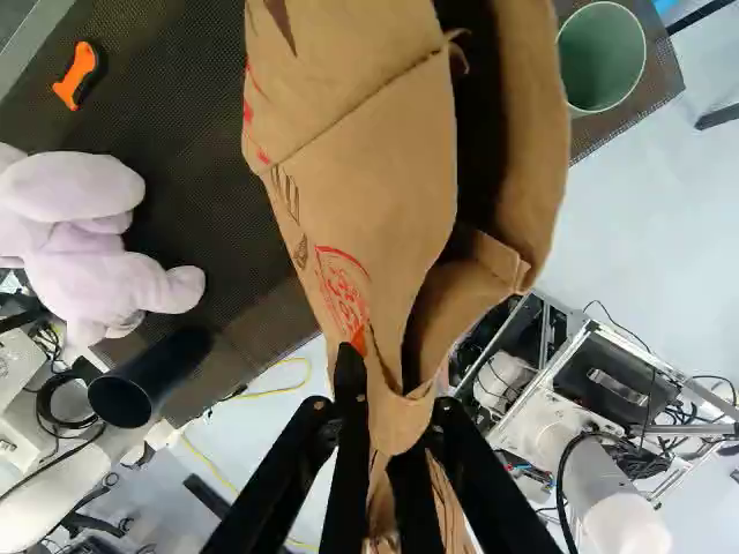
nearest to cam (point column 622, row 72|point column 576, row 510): point column 622, row 72
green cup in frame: yes
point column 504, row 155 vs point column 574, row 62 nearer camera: point column 504, row 155
